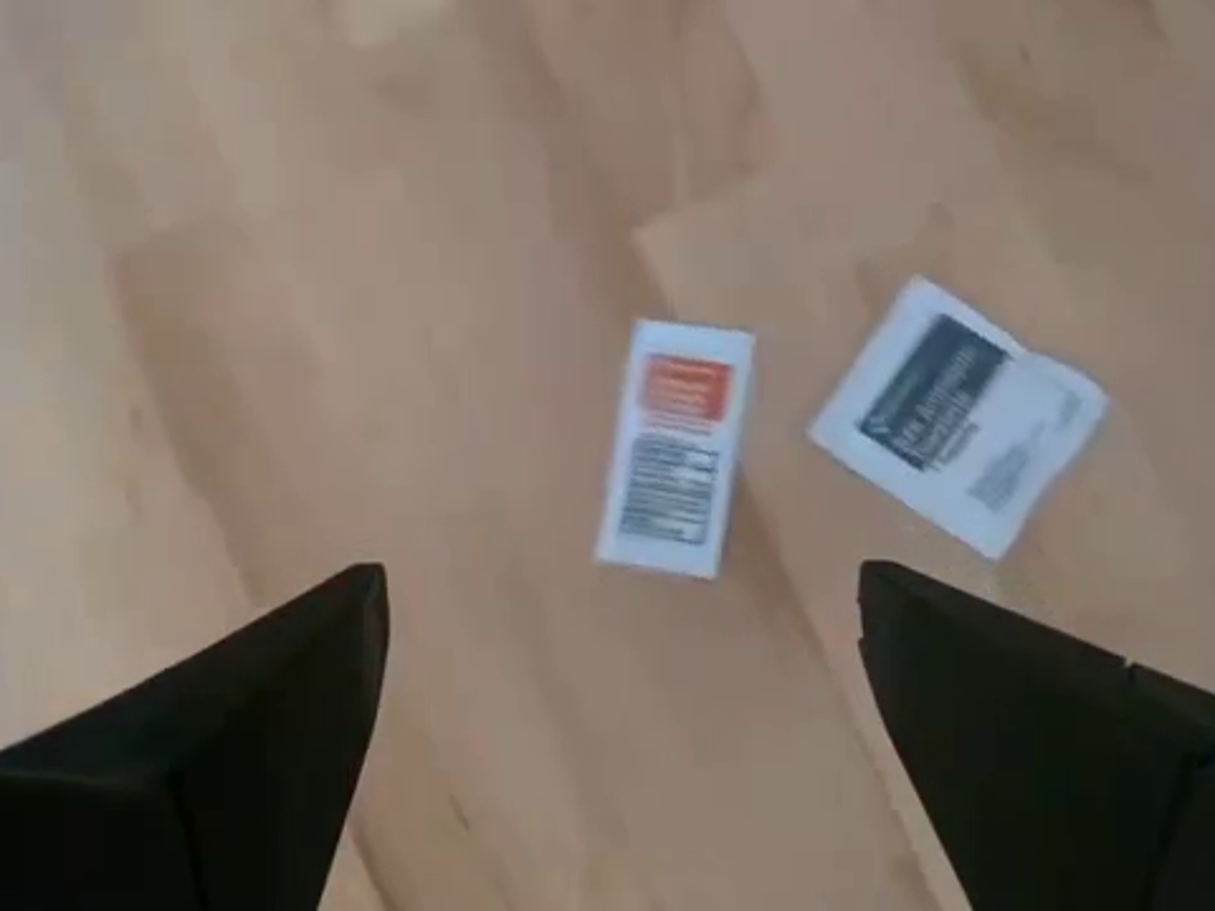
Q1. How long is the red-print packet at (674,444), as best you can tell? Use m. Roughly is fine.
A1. 0.07 m

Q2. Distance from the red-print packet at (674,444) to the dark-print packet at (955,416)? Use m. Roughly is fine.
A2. 0.07 m

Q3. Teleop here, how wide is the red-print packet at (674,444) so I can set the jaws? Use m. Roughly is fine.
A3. 0.03 m

